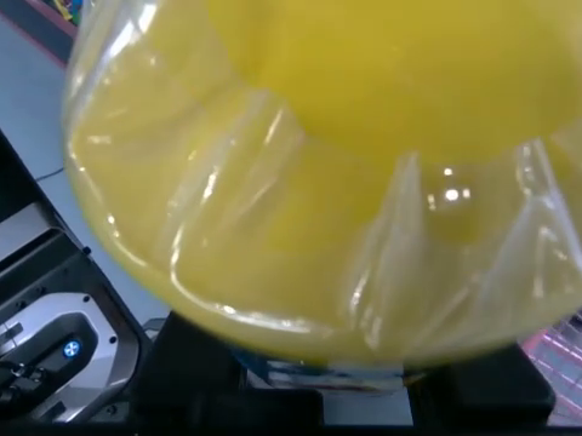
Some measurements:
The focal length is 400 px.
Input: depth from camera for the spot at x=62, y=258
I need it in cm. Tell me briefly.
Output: The spot at x=62, y=258 lies at roughly 47.1 cm from the camera.
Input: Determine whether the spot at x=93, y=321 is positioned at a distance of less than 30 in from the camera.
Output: yes
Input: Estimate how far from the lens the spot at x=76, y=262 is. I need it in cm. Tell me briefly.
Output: The spot at x=76, y=262 has a depth from the camera of 46.9 cm.
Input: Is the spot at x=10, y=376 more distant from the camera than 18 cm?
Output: yes
